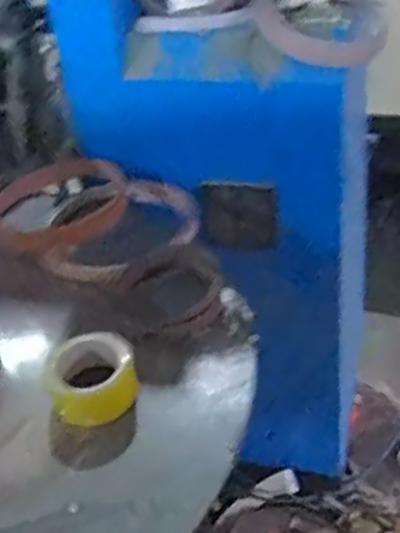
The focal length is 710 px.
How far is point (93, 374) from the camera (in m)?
0.809
